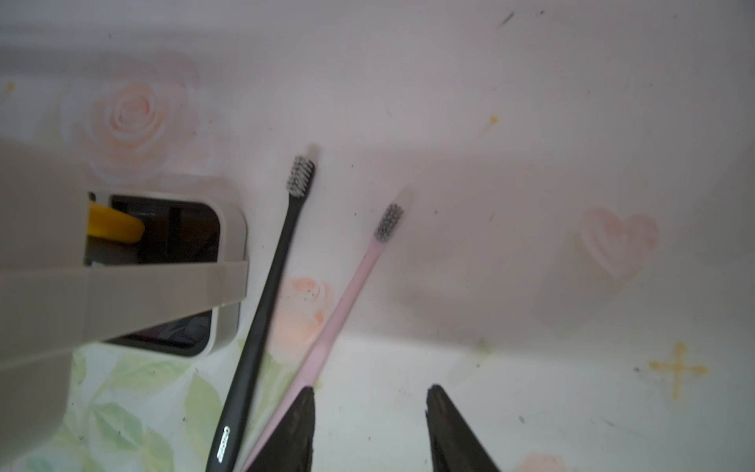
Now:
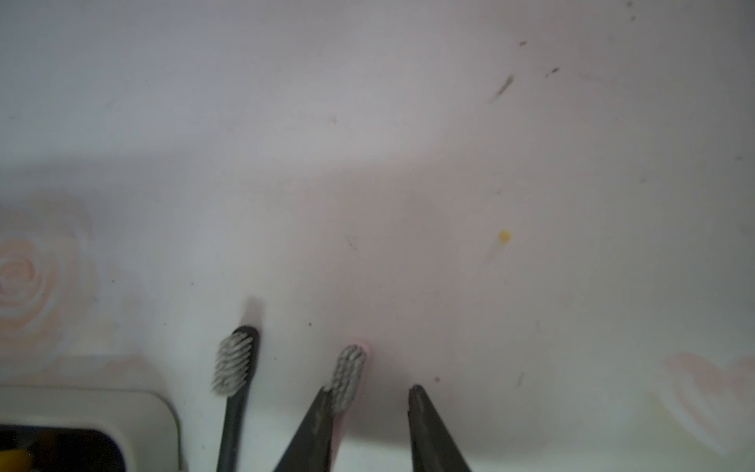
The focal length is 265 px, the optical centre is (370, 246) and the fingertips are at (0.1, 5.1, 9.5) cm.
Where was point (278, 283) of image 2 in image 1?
[332, 136]
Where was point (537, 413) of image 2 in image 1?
[499, 241]
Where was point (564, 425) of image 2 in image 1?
[515, 250]
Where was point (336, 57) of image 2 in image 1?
out of view
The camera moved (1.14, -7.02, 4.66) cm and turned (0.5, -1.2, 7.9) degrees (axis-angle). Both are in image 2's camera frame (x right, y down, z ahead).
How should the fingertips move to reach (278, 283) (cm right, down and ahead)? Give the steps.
In image 1: (332, 136)
Lens distortion: small, but non-square pixels can throw off triangulation
Depth ≈ 11.0 cm
Right of the camera = (x − centre x) × depth / focal length = (278 − 370) × 11.0 / 265 = -3.8 cm
Down from the camera = (y − centre y) × depth / focal length = (283 − 246) × 11.0 / 265 = 1.5 cm
From the fingertips = (right, down, depth) − fingertips = (-3.8, 1.5, 11.0) − (0.1, 5.1, 9.5) = (-3.9, -3.6, 1.5) cm
If I closed now, would that point be between the fingertips? no
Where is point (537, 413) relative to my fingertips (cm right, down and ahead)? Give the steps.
In image 1: (499, 241)
Lens distortion: small
Corrected for the turn = (499, 241) rotated by (-0.5, 1.2, -7.9) degrees = (504, 225)
Parallax in y = 225 − 413 = -188 px
Pixels from centre = 225 − 246 = -21 px
Depth = (focal length × move down − pixels from centre × move ahead) / parallax = (265 × (-7.02) − (-21) × 4.66) / (-188) = (-1860.3 − (-97.86)) / (-188) = -1762.44 / (-188) = 9.4 cm
Right of the camera ≈ 5.9 cm
Down from the camera ≈ 5.5 cm
From the fingertips = (right, down, depth) − fingertips = (5.9, 5.5, 9.4) − (0.1, 5.1, 9.5) = (5.8, 0.4, -0.1) cm
If I closed now, would that point be between the fingertips? no
